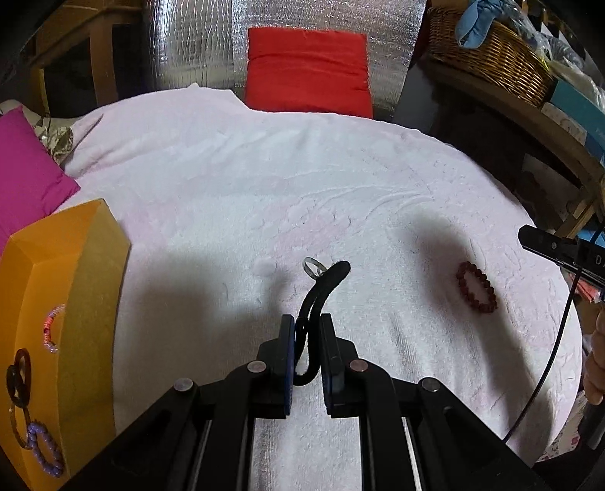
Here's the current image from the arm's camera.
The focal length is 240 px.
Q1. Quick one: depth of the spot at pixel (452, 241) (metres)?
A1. Looks like 0.251 m.

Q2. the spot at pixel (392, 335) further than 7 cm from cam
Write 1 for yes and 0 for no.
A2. 1

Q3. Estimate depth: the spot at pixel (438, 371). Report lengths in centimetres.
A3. The spot at pixel (438, 371) sits about 14.6 cm away.

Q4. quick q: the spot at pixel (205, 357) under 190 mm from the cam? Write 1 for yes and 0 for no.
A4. 1

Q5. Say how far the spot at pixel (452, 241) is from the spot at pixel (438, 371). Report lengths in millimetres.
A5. approx 168 mm

